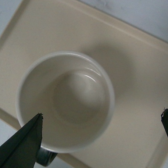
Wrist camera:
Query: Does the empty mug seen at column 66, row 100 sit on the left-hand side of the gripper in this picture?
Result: Yes
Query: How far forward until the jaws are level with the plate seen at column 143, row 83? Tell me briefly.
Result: Estimated 103 millimetres.
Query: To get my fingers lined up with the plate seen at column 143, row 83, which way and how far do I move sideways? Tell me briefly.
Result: Looks like 75 millimetres to the right.
